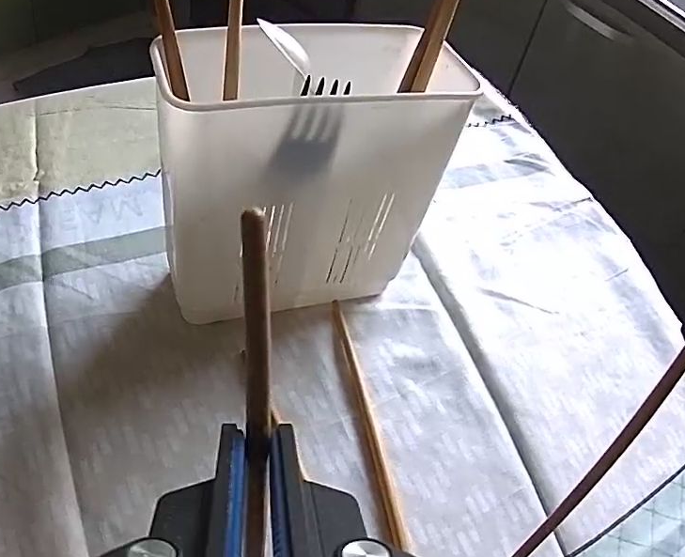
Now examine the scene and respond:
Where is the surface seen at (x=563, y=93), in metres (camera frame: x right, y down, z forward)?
(0.399, -0.325, 0.940)

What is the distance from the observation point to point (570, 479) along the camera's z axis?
0.315m

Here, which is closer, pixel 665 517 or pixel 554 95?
pixel 665 517

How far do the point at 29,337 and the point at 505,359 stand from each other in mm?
291

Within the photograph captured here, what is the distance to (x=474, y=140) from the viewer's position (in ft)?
1.659

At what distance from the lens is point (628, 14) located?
773mm

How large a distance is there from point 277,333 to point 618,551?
0.817 feet

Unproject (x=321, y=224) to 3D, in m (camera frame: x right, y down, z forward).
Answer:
(-0.010, -0.027, 0.288)

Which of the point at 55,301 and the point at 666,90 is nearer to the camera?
the point at 55,301

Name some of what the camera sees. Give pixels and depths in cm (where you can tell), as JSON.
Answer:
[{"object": "white utensil caddy", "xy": [314, 176], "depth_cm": 25.6}, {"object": "brown chopstick", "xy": [256, 326]}, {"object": "patterned tablecloth", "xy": [34, 344], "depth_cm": 29.4}, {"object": "fork", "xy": [321, 89]}, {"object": "white spoon", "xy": [286, 48], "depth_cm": 25.0}]

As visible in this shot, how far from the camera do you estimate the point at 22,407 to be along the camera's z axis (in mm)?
270

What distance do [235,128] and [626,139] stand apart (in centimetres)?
87.5

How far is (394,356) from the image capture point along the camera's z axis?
344 mm

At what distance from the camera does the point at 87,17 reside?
1630 millimetres

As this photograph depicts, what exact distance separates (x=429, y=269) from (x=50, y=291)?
0.248m

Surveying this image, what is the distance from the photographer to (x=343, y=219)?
0.290m

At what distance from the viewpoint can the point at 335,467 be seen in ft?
0.960

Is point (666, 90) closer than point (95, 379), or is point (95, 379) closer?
point (95, 379)
